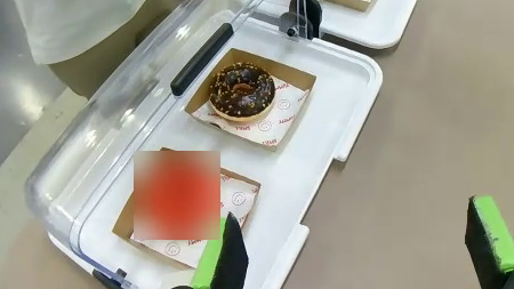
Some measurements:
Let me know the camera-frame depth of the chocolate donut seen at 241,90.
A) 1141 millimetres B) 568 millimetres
B
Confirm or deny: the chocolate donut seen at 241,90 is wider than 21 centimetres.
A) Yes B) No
B
